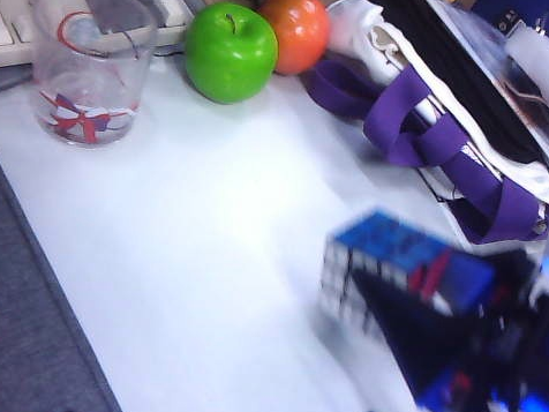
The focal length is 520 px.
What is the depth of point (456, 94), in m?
0.526
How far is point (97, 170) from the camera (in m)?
0.387
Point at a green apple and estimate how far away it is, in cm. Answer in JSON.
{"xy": [231, 46], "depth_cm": 42.7}
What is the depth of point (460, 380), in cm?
27.5
